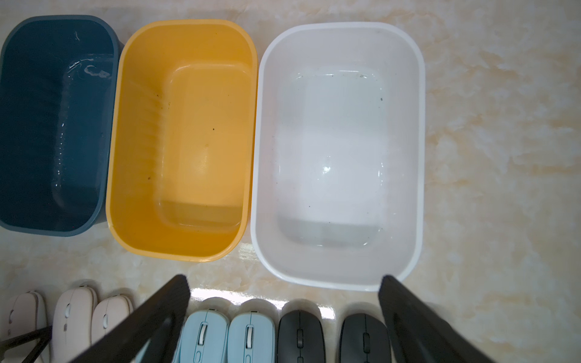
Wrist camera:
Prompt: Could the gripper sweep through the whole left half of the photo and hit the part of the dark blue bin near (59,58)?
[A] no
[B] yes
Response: B

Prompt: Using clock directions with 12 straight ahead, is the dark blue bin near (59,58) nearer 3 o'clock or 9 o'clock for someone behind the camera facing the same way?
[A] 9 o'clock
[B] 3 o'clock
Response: A

